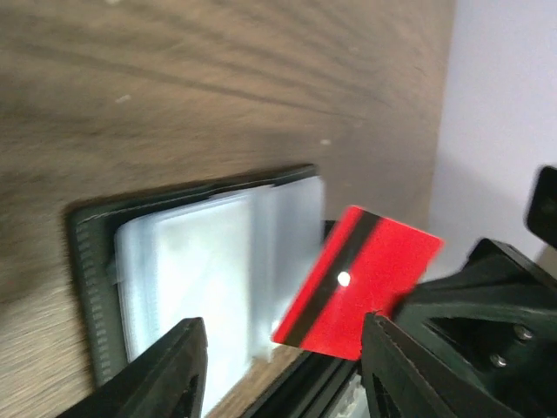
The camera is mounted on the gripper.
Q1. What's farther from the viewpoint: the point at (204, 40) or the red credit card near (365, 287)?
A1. the red credit card near (365, 287)

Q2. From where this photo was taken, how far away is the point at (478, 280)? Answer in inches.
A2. roughly 7.1 inches

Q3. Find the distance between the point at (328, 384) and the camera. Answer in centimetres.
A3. roughly 31.5 centimetres

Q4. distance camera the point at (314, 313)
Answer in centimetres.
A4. roughly 16.9 centimetres

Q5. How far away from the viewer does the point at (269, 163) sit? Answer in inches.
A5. roughly 7.3 inches

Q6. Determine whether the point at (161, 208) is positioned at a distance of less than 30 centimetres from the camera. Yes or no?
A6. yes

